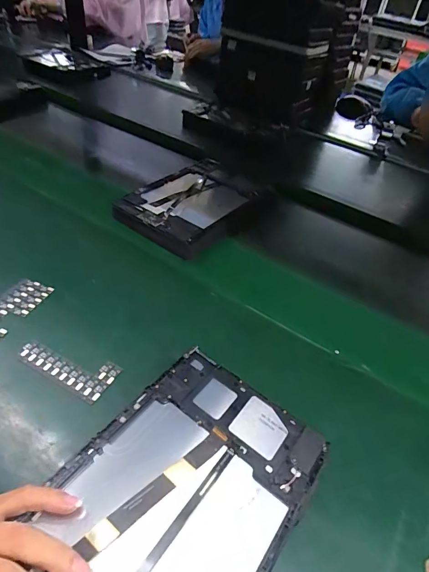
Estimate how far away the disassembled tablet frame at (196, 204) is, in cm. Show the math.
Edge pixels: (112, 213), (262, 197)
Actual span ~ 24.5 cm
Span in pixels = sqrt((262 - 112)**2 + (213 - 197)**2) = 151 px
Focal length ~ 360 px
Depth = focal length * actual span / span in pixels = 360 * 24.5 / 151 = 58.4 cm
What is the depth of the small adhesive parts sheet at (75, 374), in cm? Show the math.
Edge pixels: (27, 343), (104, 391)
Actual span ~ 9.0 cm
Span in pixels = sqrt((104 - 27)**2 + (391 - 343)**2) = 91 px
Depth = focal length * actual span / span in pixels = 360 * 9.0 / 91 = 35.6 cm
